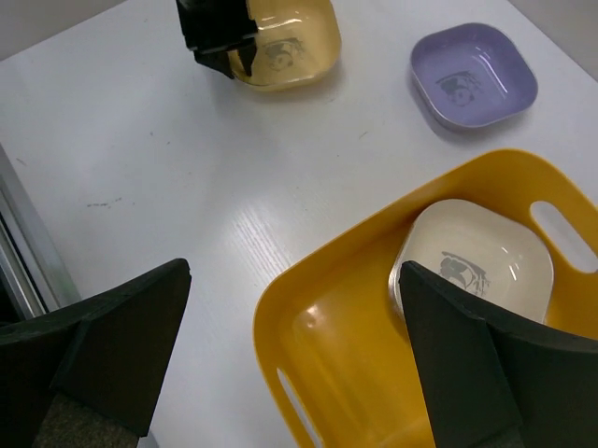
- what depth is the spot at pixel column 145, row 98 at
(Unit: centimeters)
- 47.1 centimeters
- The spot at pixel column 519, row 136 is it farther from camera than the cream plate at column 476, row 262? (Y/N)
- Y
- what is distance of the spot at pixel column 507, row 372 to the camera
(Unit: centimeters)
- 6.9 centimeters
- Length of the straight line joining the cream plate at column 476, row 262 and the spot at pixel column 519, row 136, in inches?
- 7.9 inches
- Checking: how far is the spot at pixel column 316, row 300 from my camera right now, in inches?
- 15.6 inches
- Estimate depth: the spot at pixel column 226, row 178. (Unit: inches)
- 17.3 inches
